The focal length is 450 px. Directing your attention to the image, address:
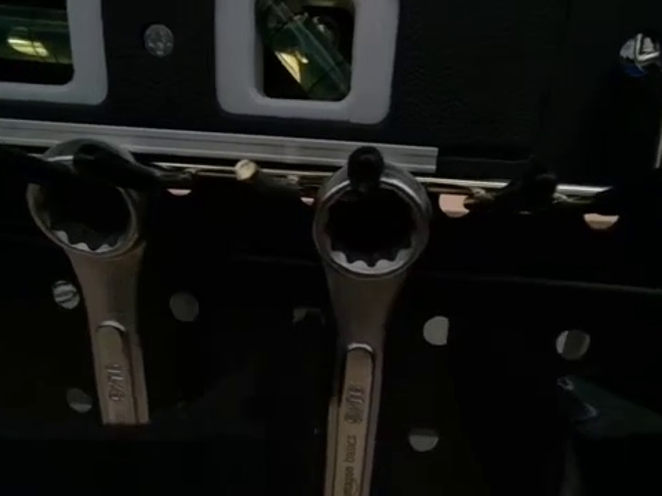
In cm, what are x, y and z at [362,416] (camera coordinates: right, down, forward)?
(0.7, 3.7, 9.8)

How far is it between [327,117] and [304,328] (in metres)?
0.04

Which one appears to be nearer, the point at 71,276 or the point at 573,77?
the point at 573,77

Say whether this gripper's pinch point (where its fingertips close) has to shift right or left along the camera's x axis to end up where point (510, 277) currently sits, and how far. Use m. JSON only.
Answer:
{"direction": "right", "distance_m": 0.026}

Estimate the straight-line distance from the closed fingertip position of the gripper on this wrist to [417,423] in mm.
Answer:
27

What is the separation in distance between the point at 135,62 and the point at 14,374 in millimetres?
97

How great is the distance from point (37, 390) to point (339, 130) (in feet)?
0.37

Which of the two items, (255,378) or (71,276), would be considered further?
(71,276)

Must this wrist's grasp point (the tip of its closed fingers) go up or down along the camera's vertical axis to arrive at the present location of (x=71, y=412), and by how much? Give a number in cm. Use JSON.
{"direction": "down", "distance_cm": 2.8}

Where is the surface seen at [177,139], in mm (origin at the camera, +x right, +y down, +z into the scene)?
(-28, -20, 84)

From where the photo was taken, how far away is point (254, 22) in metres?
0.08

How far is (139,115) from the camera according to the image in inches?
3.26

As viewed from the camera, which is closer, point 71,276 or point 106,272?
point 106,272

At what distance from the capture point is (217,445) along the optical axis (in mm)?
41

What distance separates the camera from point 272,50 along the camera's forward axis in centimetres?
8.2

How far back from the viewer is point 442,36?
79 mm

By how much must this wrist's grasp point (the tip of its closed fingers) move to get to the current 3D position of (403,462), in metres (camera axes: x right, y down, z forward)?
(0.006, 0.037, 0.008)

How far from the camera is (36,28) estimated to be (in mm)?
82

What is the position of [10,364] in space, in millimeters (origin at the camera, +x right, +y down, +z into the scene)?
(-88, 32, 125)

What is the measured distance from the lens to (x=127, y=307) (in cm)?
9.4

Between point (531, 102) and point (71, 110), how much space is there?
85 millimetres

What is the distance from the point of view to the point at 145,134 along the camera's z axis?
84mm

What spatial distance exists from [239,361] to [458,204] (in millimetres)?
64

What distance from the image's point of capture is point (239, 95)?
82mm

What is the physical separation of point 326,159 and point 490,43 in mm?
36
